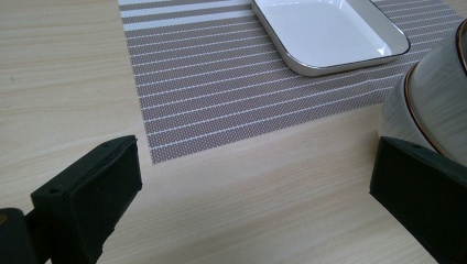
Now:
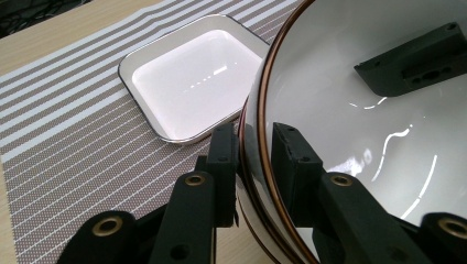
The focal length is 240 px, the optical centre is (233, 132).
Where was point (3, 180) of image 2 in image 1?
[126, 45]
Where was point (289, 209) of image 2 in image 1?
out of view
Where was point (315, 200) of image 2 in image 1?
on the gripper
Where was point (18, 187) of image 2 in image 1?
[140, 55]
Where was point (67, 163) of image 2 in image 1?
[188, 52]
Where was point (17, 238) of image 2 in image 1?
[141, 95]
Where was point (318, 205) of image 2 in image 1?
on the gripper
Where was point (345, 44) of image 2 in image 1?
out of view
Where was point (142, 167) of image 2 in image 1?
[261, 79]
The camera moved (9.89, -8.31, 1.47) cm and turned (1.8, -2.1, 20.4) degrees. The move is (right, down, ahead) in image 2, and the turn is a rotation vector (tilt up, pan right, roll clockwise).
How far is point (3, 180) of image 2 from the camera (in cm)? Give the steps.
Match in image 1: (126, 45)
Lens distortion: small
Corrected for the turn = (126, 45) rotated by (-1.8, 2.1, -20.4) degrees = (115, 95)
Disparity in x = 115 - 3 = 112 px
Pixels from centre = 115 - 233 = -118 px
Depth = (focal length · move right - pixels from centre · move ahead) / disparity = (240 · 9.89 - (-118) · 1.47) / 112 = (2373.6 - (-173.46)) / 112 = 2547.06 / 112 = 22.7 cm
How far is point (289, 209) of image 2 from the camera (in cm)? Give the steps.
Match in image 1: out of view, so can't triangulate
Depth ≈ 7.3 cm
